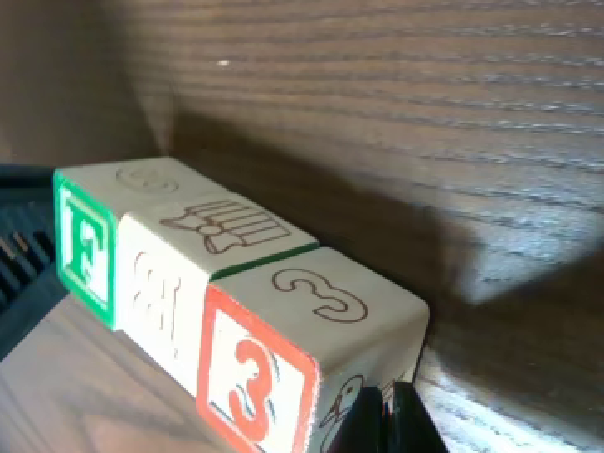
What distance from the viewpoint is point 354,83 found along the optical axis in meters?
0.105

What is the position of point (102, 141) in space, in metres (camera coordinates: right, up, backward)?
(-0.063, 0.027, -0.182)

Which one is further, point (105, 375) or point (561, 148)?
point (105, 375)

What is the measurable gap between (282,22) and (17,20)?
0.137m

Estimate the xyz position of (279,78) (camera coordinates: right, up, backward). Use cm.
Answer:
(-0.4, 3.2, -12.0)

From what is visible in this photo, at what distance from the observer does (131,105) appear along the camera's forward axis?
0.165 meters

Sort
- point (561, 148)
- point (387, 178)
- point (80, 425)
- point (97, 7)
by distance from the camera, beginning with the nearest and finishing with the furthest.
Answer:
point (561, 148) → point (387, 178) → point (97, 7) → point (80, 425)

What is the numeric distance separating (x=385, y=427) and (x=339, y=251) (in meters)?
0.047

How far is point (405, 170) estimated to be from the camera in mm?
100

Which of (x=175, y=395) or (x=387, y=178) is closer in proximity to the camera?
(x=387, y=178)

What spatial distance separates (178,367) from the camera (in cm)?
11.1

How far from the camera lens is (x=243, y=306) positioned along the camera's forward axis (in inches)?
3.68

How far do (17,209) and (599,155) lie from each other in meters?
0.137

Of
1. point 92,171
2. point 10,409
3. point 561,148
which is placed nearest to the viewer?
point 561,148

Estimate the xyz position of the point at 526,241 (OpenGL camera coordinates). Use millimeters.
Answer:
(38, -2, -86)

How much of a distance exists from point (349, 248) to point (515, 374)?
0.042 metres

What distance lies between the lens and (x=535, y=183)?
0.083m

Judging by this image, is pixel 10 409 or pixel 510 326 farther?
pixel 10 409

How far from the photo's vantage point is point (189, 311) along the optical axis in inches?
4.11

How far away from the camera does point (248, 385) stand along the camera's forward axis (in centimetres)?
9.5

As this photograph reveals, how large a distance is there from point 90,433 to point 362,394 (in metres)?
0.193

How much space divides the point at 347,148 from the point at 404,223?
20 mm

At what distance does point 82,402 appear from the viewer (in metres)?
0.238
